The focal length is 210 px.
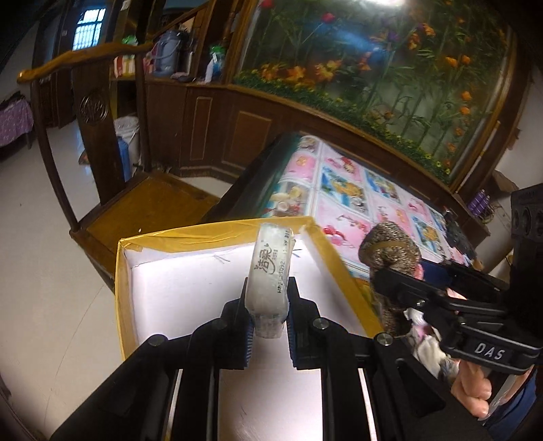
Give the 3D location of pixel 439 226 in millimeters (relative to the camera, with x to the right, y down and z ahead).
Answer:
(585, -8, 552)

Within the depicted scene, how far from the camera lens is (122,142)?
3.740 feet

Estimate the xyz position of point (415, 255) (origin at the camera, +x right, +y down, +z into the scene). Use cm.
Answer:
(10.7, 2.0, 12.6)

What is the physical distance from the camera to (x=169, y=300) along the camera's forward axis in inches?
7.03

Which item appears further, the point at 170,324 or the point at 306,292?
the point at 306,292

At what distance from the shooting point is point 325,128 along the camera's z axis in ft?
3.827

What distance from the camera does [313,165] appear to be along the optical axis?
1.557ft

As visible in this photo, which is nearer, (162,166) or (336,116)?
(336,116)

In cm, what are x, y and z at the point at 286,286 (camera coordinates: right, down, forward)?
(0.7, 2.5, 9.0)

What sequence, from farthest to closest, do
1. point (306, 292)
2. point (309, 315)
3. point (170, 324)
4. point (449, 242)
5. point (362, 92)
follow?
point (362, 92) → point (449, 242) → point (306, 292) → point (170, 324) → point (309, 315)

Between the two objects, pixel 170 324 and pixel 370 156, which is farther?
pixel 370 156

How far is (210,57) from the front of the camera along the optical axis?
1006 millimetres

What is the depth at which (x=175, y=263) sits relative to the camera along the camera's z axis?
0.207 m

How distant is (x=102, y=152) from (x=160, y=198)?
0.887 ft

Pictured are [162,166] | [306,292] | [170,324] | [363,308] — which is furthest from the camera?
[162,166]

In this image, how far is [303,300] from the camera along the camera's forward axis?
0.095 metres

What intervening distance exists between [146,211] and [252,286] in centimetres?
64.9

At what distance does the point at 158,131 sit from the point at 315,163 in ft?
4.271

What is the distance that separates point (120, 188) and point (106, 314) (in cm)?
61.4

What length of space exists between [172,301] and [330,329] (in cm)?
16.3

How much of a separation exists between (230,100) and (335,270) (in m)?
1.325

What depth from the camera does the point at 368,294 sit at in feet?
0.907

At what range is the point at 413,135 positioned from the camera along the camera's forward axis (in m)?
1.100
